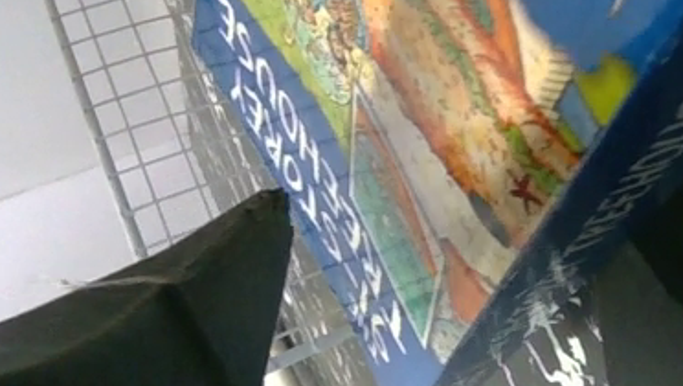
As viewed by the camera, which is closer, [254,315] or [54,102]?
[254,315]

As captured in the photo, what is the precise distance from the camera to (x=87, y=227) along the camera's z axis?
84.0 centimetres

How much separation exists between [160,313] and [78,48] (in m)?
0.625

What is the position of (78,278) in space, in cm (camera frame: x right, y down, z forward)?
(-24.5, 7.9, 82.1)

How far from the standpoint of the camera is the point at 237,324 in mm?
118

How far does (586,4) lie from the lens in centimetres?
6.7

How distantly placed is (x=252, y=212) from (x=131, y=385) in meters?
0.053

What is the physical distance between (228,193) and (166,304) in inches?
24.46

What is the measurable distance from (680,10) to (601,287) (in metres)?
0.076

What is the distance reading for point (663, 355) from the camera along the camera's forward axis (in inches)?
3.44

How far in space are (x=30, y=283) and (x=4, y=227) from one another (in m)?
0.065

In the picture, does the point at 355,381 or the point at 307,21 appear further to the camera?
the point at 355,381

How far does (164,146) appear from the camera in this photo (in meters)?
0.865

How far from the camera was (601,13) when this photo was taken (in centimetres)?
6.6

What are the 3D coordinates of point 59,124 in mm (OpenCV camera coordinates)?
(-250, -65, 769)

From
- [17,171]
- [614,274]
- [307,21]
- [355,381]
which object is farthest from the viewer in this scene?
[17,171]

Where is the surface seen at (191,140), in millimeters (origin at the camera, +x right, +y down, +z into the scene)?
(-147, -55, 837)

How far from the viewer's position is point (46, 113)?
748mm

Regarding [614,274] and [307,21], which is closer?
[614,274]

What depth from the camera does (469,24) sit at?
0.087 meters

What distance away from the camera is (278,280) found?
143mm

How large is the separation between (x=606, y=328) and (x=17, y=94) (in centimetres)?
67.3

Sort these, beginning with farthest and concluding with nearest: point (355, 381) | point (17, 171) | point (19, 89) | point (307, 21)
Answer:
point (17, 171)
point (19, 89)
point (355, 381)
point (307, 21)
